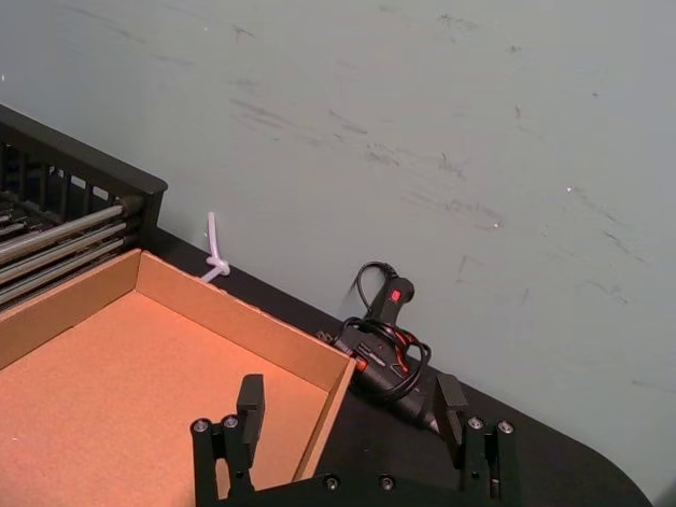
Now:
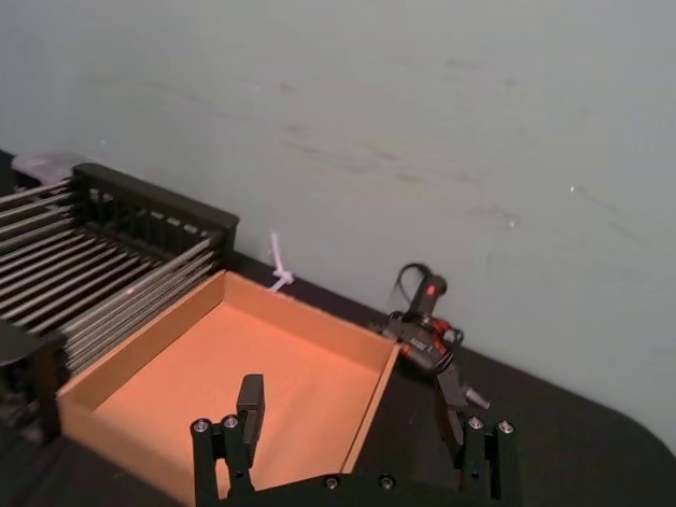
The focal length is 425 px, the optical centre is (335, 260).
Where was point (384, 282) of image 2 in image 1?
[339, 283]
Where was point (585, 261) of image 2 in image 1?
[571, 274]
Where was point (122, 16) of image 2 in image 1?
out of view
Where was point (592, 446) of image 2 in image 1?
[567, 489]
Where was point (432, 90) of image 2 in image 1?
[420, 56]
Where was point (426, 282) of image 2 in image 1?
[390, 286]
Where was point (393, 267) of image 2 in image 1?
[350, 266]
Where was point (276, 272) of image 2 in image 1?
[210, 260]
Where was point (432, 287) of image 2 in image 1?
[396, 292]
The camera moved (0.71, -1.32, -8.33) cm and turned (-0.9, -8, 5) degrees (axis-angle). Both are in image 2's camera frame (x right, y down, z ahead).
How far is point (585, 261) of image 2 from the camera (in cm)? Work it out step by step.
Match in image 1: (571, 274)
Lens distortion: small
Corrected for the turn = (571, 274) rotated by (0.9, 8, -5) degrees = (656, 243)
Shift in x = 656 - 585 = 71 px
Pixels from centre = 656 - 335 = 321 px
Depth = (focal length * move right - pixels from centre * move ahead) / shift = (425 * 0.71 - 321 * (-8.33)) / 71 = (301.75 - (-2673.93)) / 71 = 2975.68 / 71 = 41.9 cm
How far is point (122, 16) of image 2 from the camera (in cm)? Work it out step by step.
Match in image 1: out of view, so can't triangulate
Depth by eye ≈ 51.9 cm
